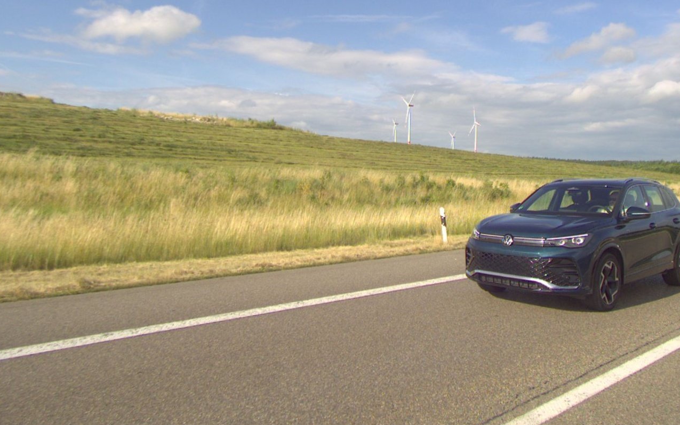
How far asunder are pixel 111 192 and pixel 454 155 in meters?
62.5

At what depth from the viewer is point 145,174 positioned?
2859 cm

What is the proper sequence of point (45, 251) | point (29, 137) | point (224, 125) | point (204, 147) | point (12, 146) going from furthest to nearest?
point (224, 125) > point (204, 147) > point (29, 137) > point (12, 146) > point (45, 251)

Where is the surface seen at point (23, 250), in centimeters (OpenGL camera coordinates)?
(-622, -71, -1065)

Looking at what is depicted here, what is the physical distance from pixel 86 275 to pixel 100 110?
64.2 metres

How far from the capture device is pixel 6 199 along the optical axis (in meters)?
19.8

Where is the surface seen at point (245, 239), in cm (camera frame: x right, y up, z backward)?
(-245, -66, -1396)

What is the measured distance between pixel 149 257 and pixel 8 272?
271 centimetres

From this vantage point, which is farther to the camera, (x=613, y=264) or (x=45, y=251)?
(x=45, y=251)

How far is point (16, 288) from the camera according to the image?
303 inches

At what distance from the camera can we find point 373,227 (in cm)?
1642

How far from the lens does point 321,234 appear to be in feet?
49.5

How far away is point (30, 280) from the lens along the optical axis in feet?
30.8

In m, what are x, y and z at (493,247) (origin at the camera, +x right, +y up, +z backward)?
(2.02, -0.43, -6.90)

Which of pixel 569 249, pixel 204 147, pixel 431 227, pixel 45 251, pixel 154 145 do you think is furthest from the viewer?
pixel 204 147

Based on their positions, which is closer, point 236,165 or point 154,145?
point 236,165

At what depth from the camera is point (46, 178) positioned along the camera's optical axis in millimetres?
24122

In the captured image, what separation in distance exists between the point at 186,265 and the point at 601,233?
25.5 ft

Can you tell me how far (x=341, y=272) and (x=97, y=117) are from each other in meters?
56.6

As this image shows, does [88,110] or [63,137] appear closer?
[63,137]

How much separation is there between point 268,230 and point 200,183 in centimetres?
1532

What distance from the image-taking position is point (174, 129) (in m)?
57.0

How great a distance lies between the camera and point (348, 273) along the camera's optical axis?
9467 mm
